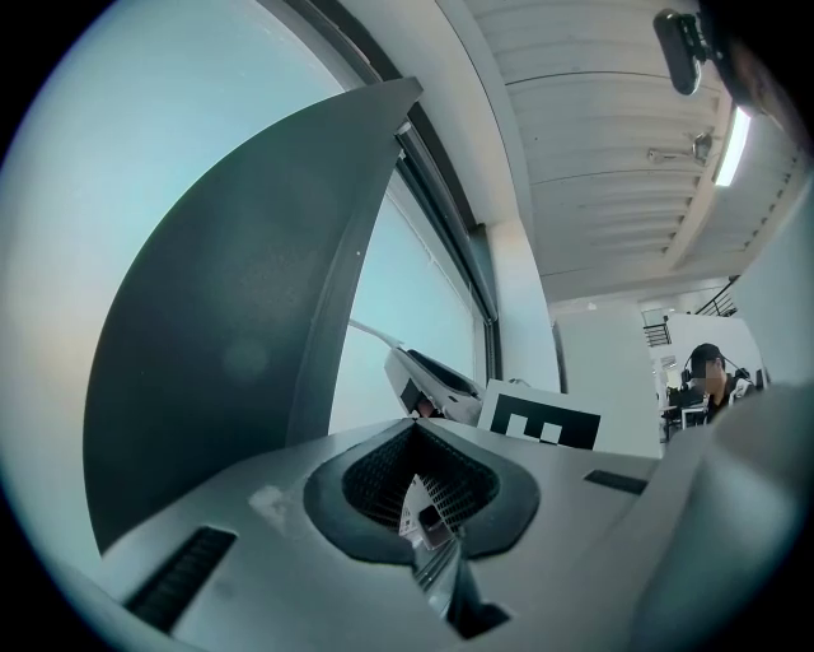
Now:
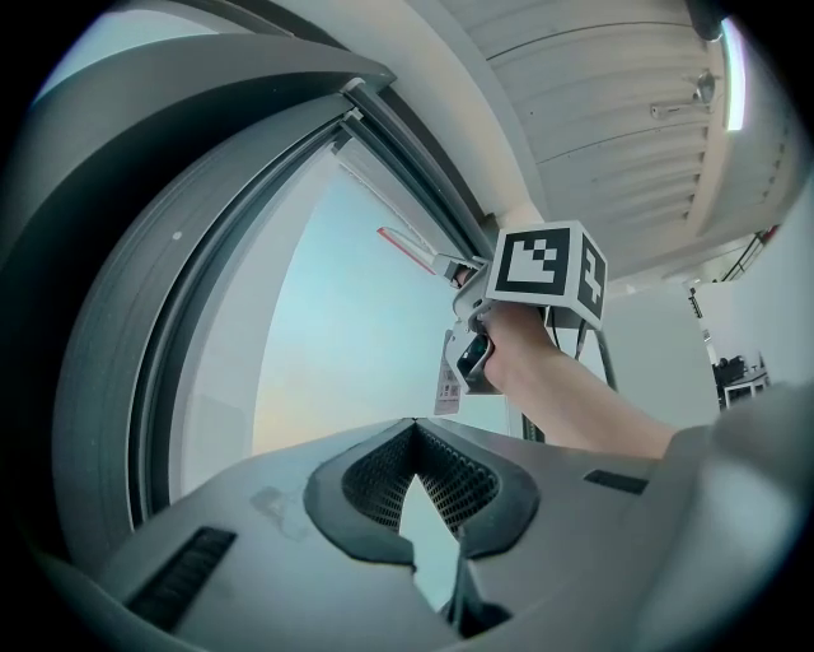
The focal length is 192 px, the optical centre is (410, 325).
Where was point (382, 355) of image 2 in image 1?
[396, 325]
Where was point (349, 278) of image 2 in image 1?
[381, 272]
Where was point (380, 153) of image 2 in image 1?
[412, 186]
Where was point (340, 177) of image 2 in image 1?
hidden
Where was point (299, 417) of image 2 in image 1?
[355, 353]
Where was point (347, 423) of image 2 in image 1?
[376, 363]
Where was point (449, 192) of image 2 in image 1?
[452, 218]
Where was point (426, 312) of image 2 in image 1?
[423, 302]
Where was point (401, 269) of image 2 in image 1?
[410, 268]
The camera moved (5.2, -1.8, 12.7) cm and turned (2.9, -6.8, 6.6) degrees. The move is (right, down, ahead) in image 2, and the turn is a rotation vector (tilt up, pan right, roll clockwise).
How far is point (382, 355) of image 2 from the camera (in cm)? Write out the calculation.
Same point in image 1: (396, 325)
Lens distortion: small
Without the rotation = (396, 325) rotated by (-2.9, 6.8, -6.6) degrees = (419, 335)
Parallax in x = 419 - 382 = 37 px
Pixels from centre = 419 - 410 = 9 px
Depth = (focal length * move right - pixels from centre * move ahead) / parallax = (192 * 5.2 - 9 * 12.7) / 37 = (998.4 - 114.3) / 37 = 884.1 / 37 = 23.9 cm
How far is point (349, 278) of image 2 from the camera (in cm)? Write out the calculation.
Same point in image 1: (381, 272)
Lens distortion: small
Without the rotation = (381, 272) rotated by (-2.9, 6.8, -6.6) degrees = (399, 285)
Parallax in x = 399 - 349 = 50 px
Pixels from centre = 399 - 410 = -11 px
Depth = (focal length * move right - pixels from centre * move ahead) / parallax = (192 * 5.2 - (-11) * 12.7) / 50 = (998.4 - (-139.7)) / 50 = 1138.1 / 50 = 22.8 cm
